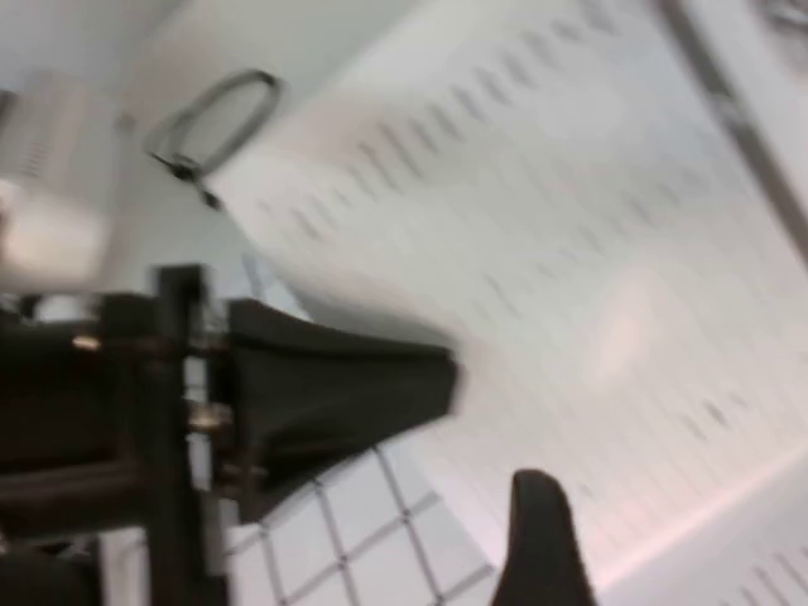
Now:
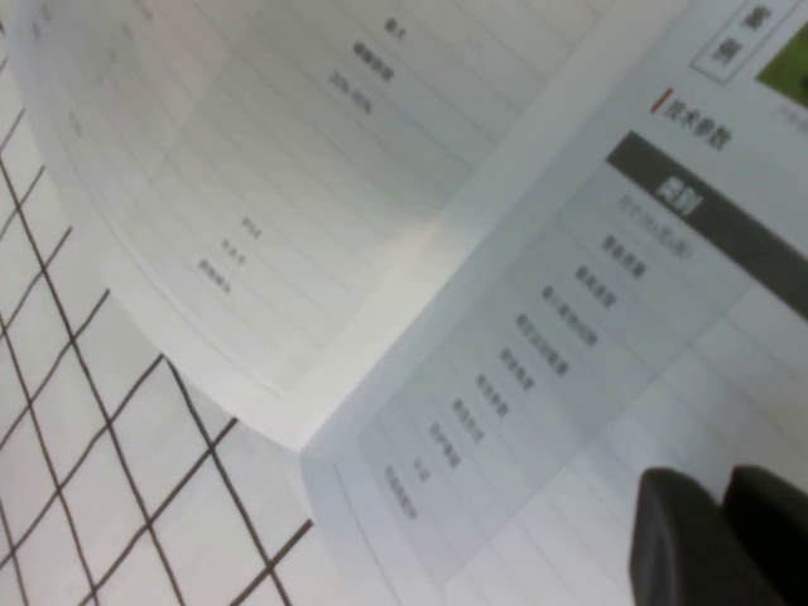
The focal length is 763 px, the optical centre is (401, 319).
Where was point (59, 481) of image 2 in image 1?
out of view
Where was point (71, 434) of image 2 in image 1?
[307, 577]
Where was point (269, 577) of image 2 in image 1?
out of view
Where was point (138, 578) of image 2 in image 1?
out of view
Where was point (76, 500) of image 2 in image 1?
out of view
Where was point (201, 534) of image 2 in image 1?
out of view
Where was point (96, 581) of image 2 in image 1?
out of view
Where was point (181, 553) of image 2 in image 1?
out of view
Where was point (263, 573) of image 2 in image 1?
out of view
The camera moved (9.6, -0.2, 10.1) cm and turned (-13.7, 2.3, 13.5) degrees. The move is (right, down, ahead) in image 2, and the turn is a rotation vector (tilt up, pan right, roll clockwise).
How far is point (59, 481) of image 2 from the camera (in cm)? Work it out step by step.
In image 1: out of view, so can't triangulate
Depth: about 32.8 cm
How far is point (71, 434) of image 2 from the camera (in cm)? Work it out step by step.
In image 1: (307, 577)
Lens distortion: small
Corrected for the turn = (307, 577) rotated by (13.7, -2.3, -13.5) degrees = (321, 405)
Disparity in x = 321 - 71 = 250 px
Pixels from centre = 321 - 401 = -80 px
Depth = (focal length * move right - pixels from centre * move ahead) / disparity = (763 * 9.6 - (-80) * 10.1) / 250 = (7324.8 - (-808)) / 250 = 8132.8 / 250 = 32.5 cm
